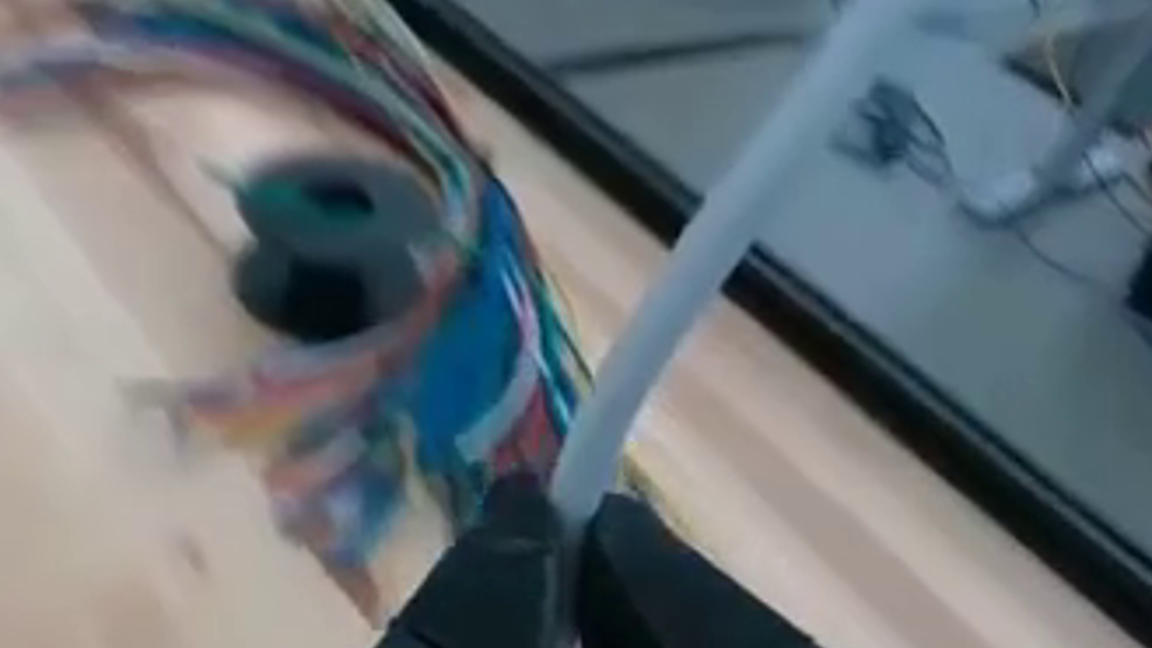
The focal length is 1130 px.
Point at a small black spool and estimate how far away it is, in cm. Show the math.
Position in the image: (341, 215)
Opposite edges: (339, 159), (339, 338)
Apparent size = 338 − 159 = 179 px
Physical size ≈ 6.3 cm
Distance = focal length × physical size ÷ apparent size = 1130 × 6.3 ÷ 179 = 39.8 cm
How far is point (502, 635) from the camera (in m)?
0.073
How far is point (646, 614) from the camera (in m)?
0.078
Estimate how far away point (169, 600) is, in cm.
29.1
